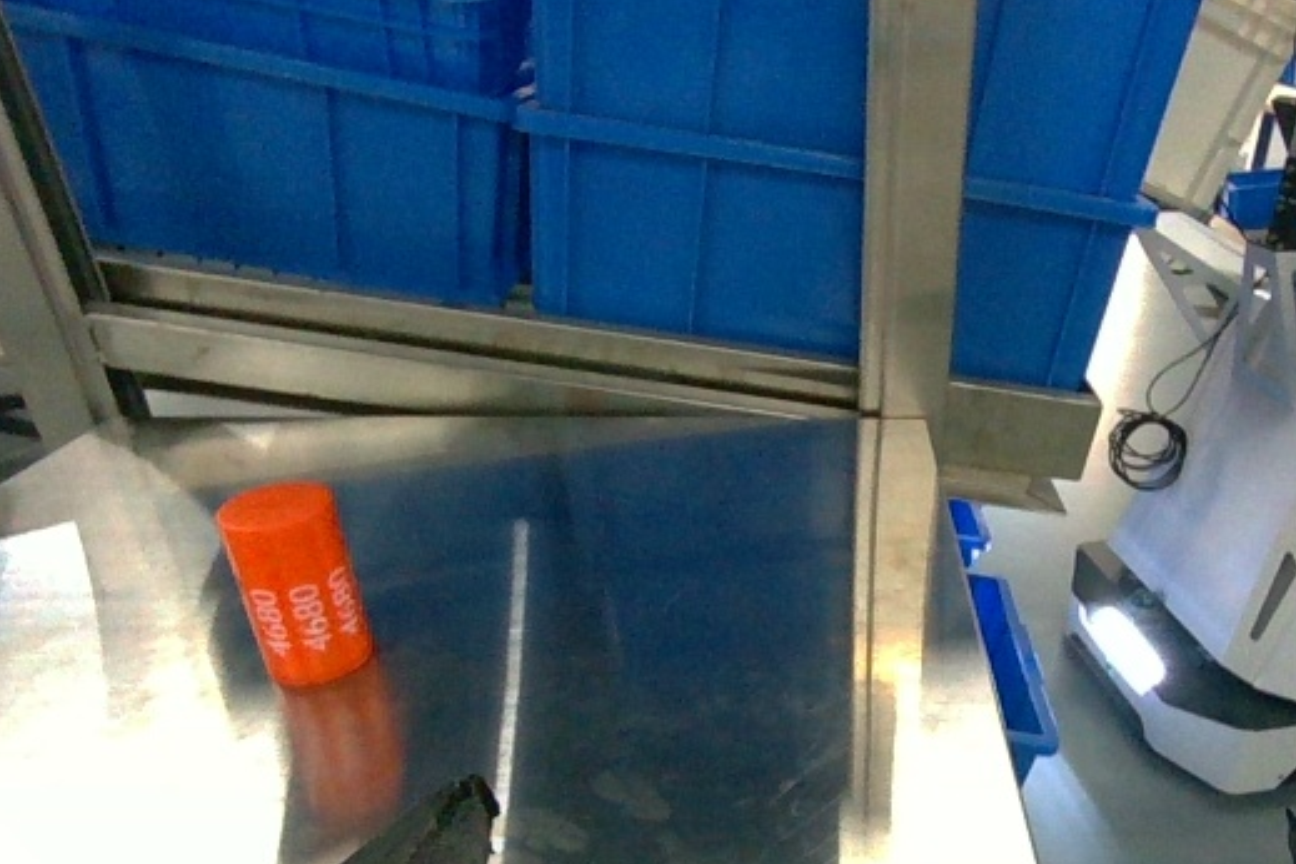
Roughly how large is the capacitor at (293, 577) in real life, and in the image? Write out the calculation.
Real size ≈ 9.4 cm
Endpoints: (268, 486), (324, 685)
Apparent size = √((324 - 268)² + (685 - 486)²) = 207 px
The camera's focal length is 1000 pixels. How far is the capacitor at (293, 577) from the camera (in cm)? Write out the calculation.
Distance from the camera = focal length × real size / apparent size = 1000 × 9.4 / 207 = 45.4 cm
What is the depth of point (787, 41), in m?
0.699
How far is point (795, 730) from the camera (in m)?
0.438
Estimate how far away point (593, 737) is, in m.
0.431
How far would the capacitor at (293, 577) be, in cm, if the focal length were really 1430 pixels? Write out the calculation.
Distance from the camera = focal length × real size / apparent size = 1430 × 9.4 / 207 = 64.9 cm
